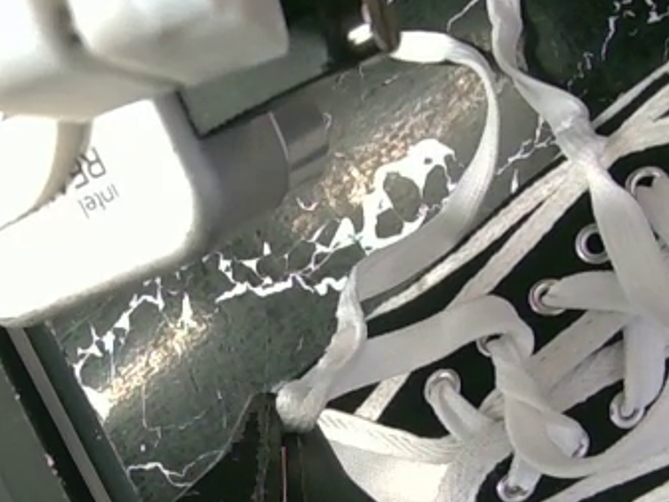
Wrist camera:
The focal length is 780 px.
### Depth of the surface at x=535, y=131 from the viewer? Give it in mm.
It's 231 mm away.

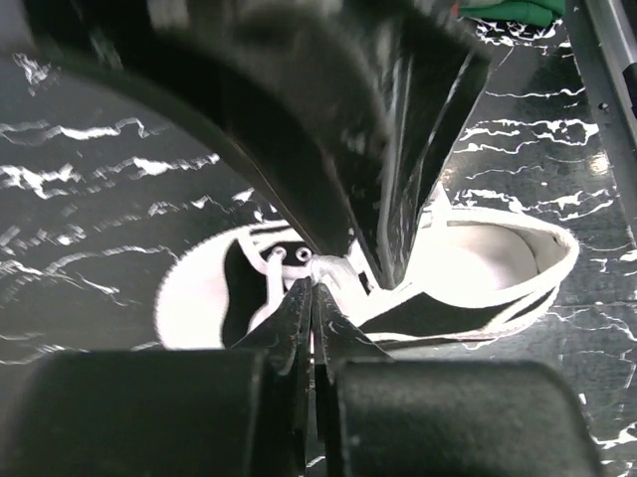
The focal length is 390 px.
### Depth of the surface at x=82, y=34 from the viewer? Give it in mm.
It's 66 mm away.

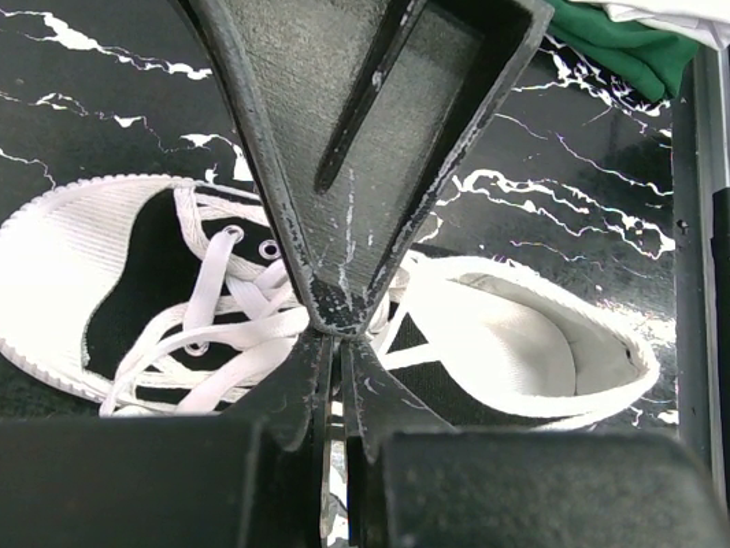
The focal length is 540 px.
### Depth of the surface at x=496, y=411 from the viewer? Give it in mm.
It's 178 mm away.

